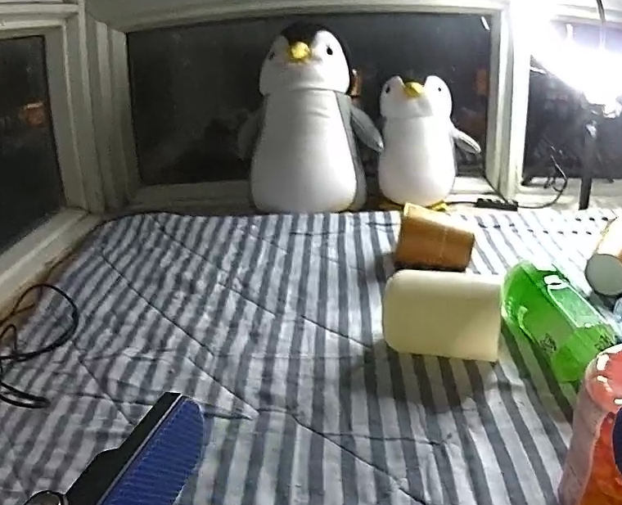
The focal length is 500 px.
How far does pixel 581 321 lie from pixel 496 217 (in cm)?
36.0

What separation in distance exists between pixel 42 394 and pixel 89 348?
0.251 ft

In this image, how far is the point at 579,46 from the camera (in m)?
0.690

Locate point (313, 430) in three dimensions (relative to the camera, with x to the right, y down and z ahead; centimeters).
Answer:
(-0.2, 13.0, 35.7)

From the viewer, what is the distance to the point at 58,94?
76.6 cm

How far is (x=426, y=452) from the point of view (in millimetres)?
323

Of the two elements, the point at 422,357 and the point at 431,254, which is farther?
the point at 431,254

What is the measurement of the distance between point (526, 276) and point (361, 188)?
0.381m

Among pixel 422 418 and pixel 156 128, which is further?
pixel 156 128

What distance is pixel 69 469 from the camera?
32.5cm

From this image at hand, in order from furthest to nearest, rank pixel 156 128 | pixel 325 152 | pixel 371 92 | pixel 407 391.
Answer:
pixel 156 128, pixel 371 92, pixel 325 152, pixel 407 391

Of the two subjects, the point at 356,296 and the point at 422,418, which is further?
the point at 356,296

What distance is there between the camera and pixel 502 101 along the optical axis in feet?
2.502

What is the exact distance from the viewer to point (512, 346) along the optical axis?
422 mm

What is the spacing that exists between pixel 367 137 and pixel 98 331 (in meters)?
0.474

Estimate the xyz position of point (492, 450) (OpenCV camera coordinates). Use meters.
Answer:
(0.122, 0.140, 0.316)

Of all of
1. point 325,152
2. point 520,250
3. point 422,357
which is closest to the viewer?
point 422,357

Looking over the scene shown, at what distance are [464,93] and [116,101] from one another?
61.4 centimetres

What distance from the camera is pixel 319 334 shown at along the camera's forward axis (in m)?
0.472

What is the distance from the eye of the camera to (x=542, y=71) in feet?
2.415

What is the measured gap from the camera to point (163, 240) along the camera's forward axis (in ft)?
2.277

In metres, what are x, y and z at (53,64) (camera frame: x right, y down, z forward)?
(-0.456, -0.312, 0.743)

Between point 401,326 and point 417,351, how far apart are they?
30mm
